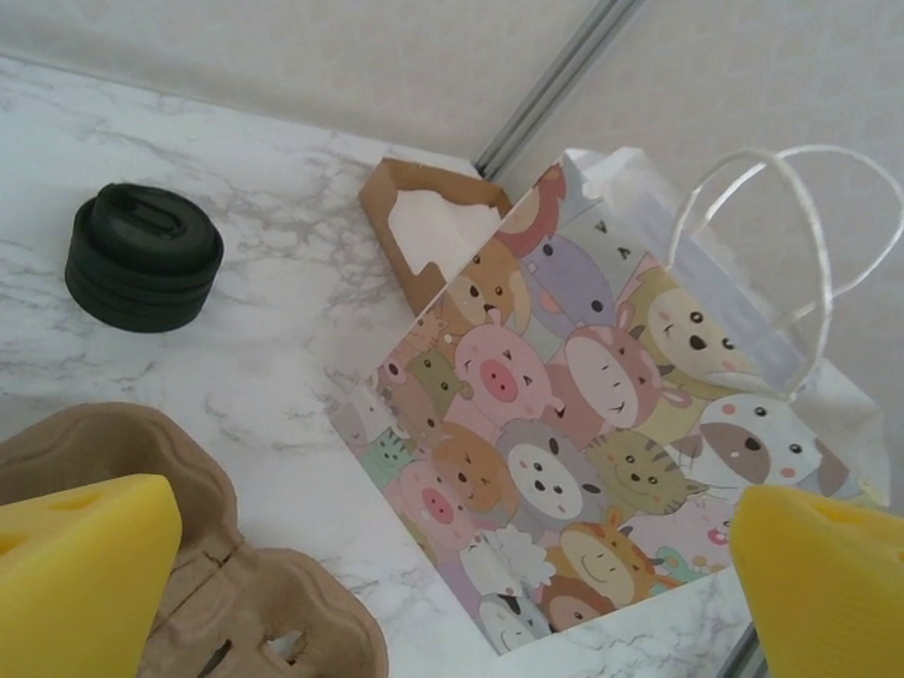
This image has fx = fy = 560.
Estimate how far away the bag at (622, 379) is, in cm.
28.2
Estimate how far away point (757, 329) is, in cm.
32.9
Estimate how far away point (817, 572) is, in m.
0.073
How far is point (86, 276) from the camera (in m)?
0.342
